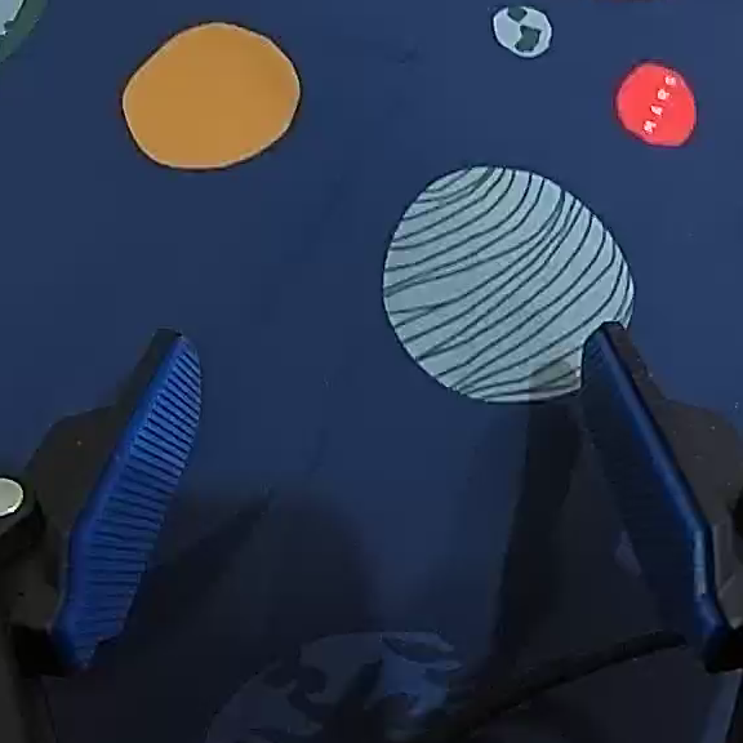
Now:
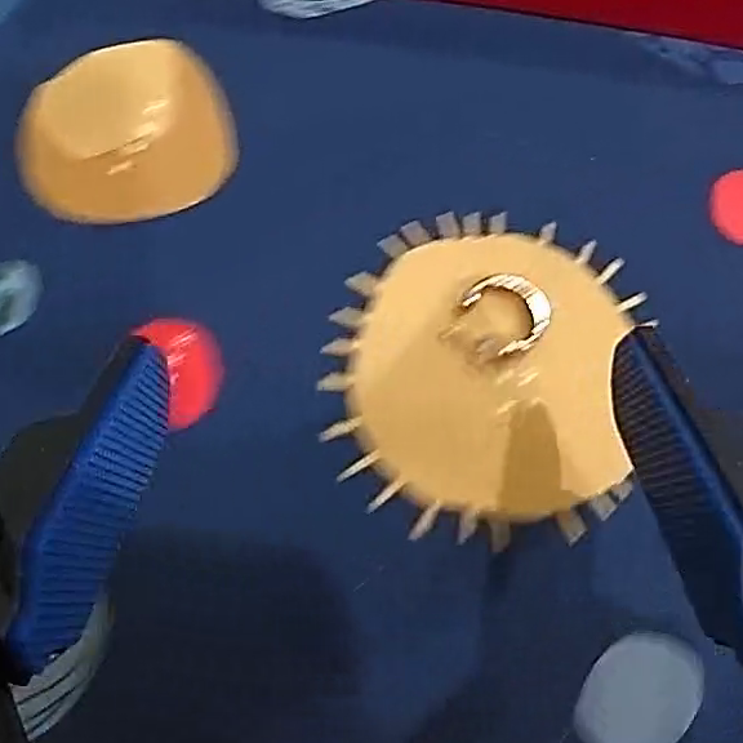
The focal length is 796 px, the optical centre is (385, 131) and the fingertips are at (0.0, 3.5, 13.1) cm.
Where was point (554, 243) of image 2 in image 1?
out of view
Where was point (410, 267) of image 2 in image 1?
out of view
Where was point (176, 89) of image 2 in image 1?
out of view
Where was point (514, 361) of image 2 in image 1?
out of view
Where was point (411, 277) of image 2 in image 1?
out of view
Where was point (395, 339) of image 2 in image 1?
out of view
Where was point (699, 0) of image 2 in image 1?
out of view
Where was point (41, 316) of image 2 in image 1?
[555, 50]
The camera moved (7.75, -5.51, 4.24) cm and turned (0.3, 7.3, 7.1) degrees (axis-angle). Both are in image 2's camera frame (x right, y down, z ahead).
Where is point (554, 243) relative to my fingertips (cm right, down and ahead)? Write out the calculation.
In image 1: out of view, so can't triangulate
Depth by eye ≈ 16.7 cm
Right of the camera = (x - centre x) · depth / focal length = (554 - 385) · 16.7 / 796 = 3.5 cm
Down from the camera = (y - centre y) · depth / focal length = (243 - 131) · 16.7 / 796 = 2.3 cm
Offset = (right, down, depth) - fingertips = (3.5, 2.3, 16.7) - (0.0, 3.5, 13.1) = (3.5, -1.2, 3.6) cm
Would closing now pinch that exact spot? no
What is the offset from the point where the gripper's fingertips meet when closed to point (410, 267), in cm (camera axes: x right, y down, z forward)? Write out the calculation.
In image 1: out of view, so can't triangulate
Depth by eye ≈ 15.8 cm
Right of the camera = (x - centre x) · depth / focal length = (410 - 385) · 15.8 / 796 = 0.5 cm
Down from the camera = (y - centre y) · depth / focal length = (267 - 131) · 15.8 / 796 = 2.7 cm
Offset = (right, down, depth) - fingertips = (0.5, 2.7, 15.8) - (0.0, 3.5, 13.1) = (0.5, -0.8, 2.7) cm
Would closing now pinch that exact spot? no
